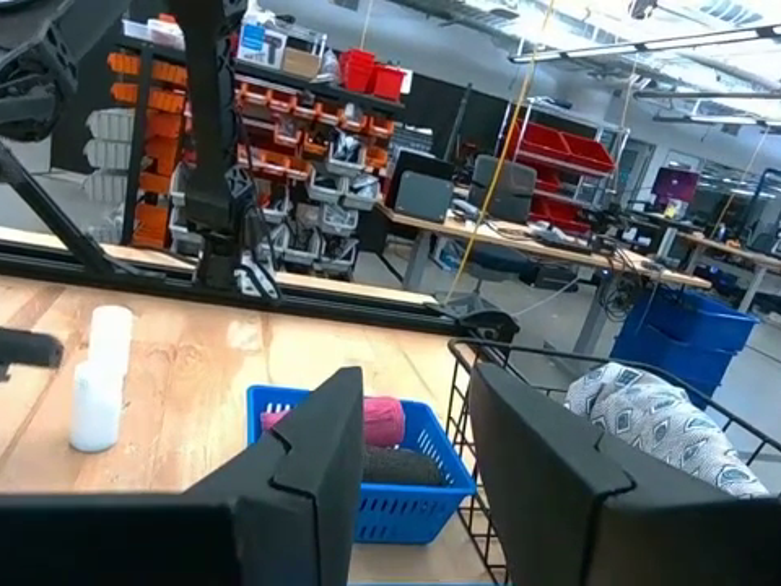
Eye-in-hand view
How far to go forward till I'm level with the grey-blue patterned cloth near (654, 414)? approx. 0.223 metres
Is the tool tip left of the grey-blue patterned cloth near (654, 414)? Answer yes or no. yes
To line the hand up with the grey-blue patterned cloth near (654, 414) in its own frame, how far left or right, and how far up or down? right 0.193 metres, down 0.153 metres
